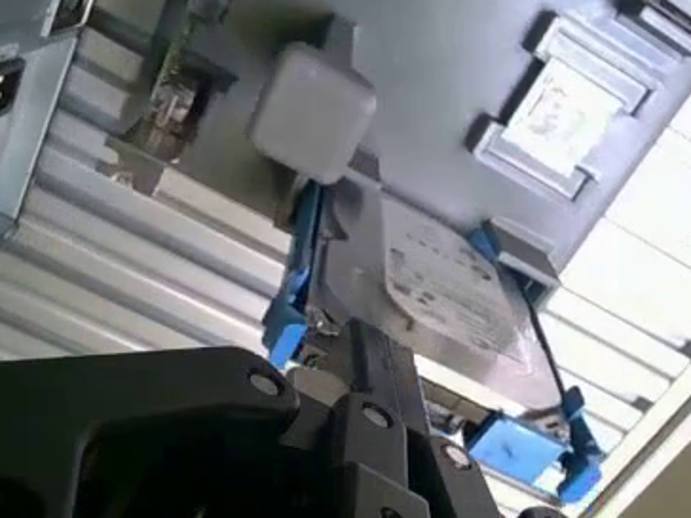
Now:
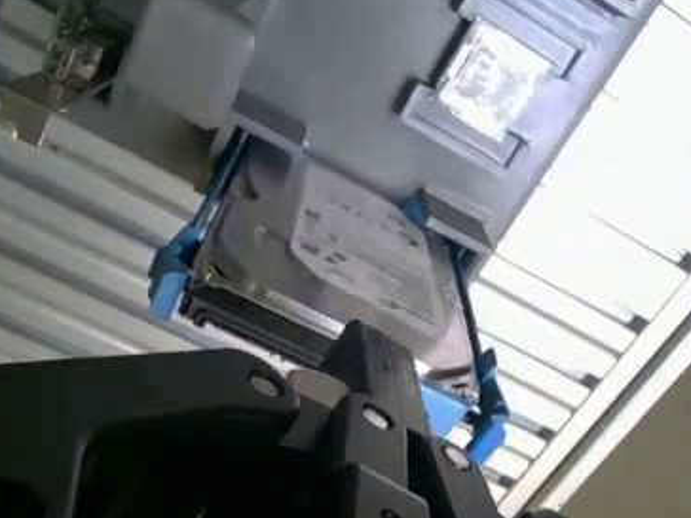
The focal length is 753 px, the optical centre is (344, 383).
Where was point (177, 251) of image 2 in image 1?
[291, 299]
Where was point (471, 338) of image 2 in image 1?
[555, 376]
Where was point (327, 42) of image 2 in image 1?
[402, 81]
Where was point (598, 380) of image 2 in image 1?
[651, 403]
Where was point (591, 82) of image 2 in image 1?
[658, 119]
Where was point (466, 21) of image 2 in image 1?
[539, 62]
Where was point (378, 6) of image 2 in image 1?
[454, 47]
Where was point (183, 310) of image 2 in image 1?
[293, 355]
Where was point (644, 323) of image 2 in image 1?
out of view
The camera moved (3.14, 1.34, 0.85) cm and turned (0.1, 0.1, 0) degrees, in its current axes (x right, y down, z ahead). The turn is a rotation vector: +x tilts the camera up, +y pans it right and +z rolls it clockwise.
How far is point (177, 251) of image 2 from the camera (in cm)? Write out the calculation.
In image 1: (291, 299)
Lens distortion: small
Without the rotation = (291, 299) rotated by (-0.1, -0.1, 0) degrees = (290, 300)
Disparity in x = 290 - 177 = 113 px
Pixels from centre = 290 - 344 = -54 px
Depth = (focal length * move right - pixels from centre * move ahead) / disparity = (753 * 3.14 - (-54) * 0.85) / 113 = (2364.42 - (-45.9)) / 113 = 2410.32 / 113 = 21.3 cm
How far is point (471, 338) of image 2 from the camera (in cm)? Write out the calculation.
In image 1: (555, 376)
Lens distortion: small
Without the rotation = (555, 376) rotated by (-0.1, -0.1, 0) degrees = (554, 377)
Disparity in x = 554 - 471 = 83 px
Pixels from centre = 554 - 344 = 210 px
Depth = (focal length * move right - pixels from centre * move ahead) / disparity = (753 * 3.14 - 210 * 0.85) / 83 = (2364.42 - 178.5) / 83 = 2185.92 / 83 = 26.3 cm
